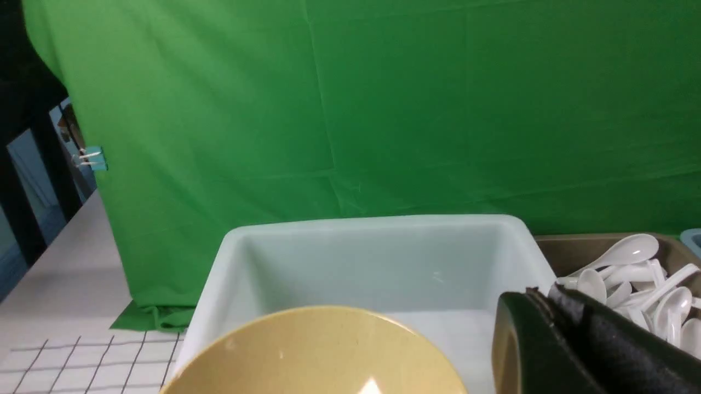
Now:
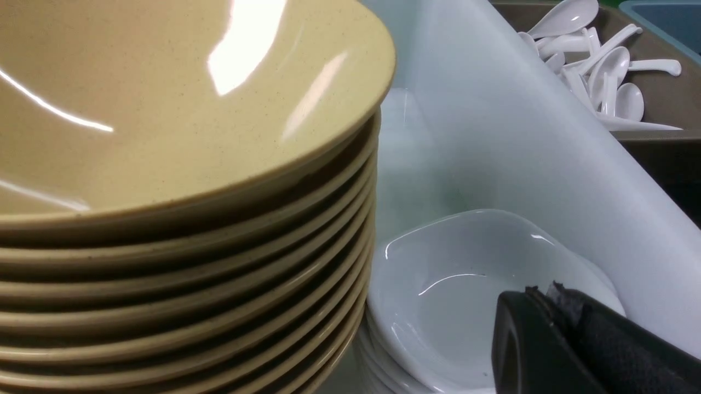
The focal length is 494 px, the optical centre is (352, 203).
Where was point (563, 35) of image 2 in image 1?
[629, 264]
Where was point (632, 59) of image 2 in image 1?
[694, 296]
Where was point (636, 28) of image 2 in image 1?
[695, 269]
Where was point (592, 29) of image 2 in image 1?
[655, 261]
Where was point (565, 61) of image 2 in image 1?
[632, 289]
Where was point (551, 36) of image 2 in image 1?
[618, 265]
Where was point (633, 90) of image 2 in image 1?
[698, 325]
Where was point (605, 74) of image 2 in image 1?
[669, 311]
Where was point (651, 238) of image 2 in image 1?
out of view
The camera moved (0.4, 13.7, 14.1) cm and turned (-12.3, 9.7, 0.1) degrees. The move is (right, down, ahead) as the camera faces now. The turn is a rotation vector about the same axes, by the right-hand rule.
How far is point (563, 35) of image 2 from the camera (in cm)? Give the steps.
Same point in image 1: (629, 264)
Lens distortion: small
Corrected for the turn = (629, 264) rotated by (12.3, -9.7, -0.1) degrees = (527, 156)
Disparity in y = 156 − 35 = 121 px
Pixels from centre = 156 − 203 = -47 px
Depth = (focal length × move down − pixels from centre × move ahead) ÷ disparity = (494 × 13.7 − (-47) × 14.1) ÷ 121 = (6767.8 − (-662.7)) ÷ 121 = 7430.5 ÷ 121 = 61.4 cm
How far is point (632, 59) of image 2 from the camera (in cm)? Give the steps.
Same point in image 1: (694, 296)
Lens distortion: small
Corrected for the turn = (694, 296) rotated by (12.3, -9.7, -0.1) degrees = (578, 185)
Disparity in y = 185 − 59 = 126 px
Pixels from centre = 185 − 203 = -18 px
Depth = (focal length × move down − pixels from centre × move ahead) ÷ disparity = (494 × 13.7 − (-18) × 14.1) ÷ 126 = (6767.8 − (-253.8)) ÷ 126 = 7021.6 ÷ 126 = 55.7 cm
